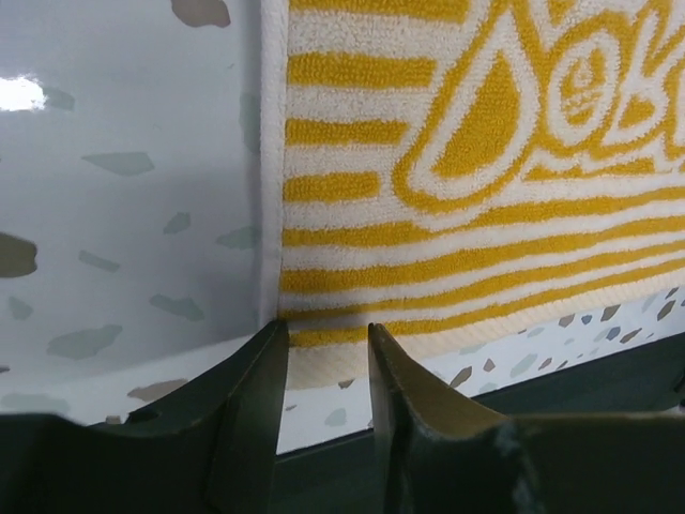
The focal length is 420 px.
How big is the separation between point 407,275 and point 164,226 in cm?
8.6

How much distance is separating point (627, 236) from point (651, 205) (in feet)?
0.057

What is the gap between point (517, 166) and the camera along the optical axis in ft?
0.492

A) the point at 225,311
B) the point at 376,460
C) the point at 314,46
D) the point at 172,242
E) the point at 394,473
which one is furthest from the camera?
the point at 376,460

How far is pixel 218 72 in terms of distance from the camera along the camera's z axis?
10.3cm

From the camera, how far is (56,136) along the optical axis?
0.322ft

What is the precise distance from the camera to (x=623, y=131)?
160mm

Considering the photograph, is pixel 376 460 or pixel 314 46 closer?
pixel 314 46

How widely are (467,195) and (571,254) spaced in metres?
0.079

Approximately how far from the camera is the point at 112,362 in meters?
0.140

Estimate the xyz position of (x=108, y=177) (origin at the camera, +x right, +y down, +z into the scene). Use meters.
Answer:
(-0.063, -0.022, 0.108)

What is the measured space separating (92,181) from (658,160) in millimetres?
215

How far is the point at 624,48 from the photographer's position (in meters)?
0.138

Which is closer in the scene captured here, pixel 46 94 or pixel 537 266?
pixel 46 94

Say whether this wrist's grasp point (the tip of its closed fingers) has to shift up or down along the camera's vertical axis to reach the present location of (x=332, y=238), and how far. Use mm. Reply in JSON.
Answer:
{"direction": "up", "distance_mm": 32}

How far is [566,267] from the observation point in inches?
7.82

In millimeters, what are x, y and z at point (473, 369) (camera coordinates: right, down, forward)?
(71, 62, 237)

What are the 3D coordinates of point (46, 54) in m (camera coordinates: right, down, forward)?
(-0.065, -0.044, 0.089)

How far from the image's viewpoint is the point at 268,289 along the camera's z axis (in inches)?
5.58

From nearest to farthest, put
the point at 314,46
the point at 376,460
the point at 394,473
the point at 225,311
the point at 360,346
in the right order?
the point at 394,473, the point at 314,46, the point at 225,311, the point at 360,346, the point at 376,460

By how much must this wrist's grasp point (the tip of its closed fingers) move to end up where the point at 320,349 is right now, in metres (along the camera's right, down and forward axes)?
(-0.003, 0.011, 0.015)

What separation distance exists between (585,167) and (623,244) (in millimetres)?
68

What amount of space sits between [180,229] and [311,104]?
5.3cm

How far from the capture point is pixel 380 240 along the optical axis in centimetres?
14.4

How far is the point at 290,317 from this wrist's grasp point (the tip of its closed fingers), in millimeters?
13

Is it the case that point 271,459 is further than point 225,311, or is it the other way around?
point 225,311

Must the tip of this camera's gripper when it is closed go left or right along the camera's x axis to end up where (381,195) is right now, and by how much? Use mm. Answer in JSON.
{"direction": "right", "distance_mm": 18}
